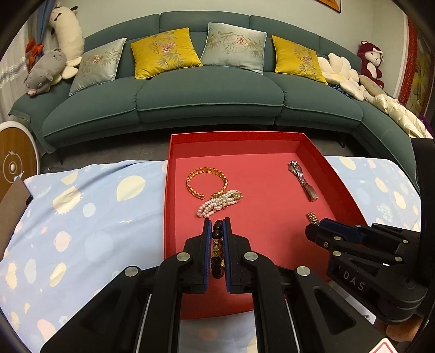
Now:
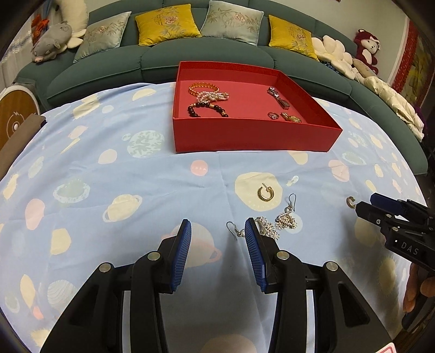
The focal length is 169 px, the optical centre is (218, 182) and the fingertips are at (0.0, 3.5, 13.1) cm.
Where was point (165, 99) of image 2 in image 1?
[156, 203]
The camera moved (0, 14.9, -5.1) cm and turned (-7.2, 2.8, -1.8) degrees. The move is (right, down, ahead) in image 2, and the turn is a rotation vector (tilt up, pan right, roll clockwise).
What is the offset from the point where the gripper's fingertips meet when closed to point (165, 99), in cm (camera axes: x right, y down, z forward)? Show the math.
In image 1: (156, 203)
Lens distortion: too large to triangulate
Depth ≈ 26.8 cm
Right of the camera ≈ -9.6 cm
Down from the camera ≈ -15.1 cm
Offset = (right, down, depth) - fingertips = (-9.6, -15.1, 26.8) - (0.0, 3.5, 13.1) = (-9.6, -18.6, 13.7) cm
Between the fingers? no
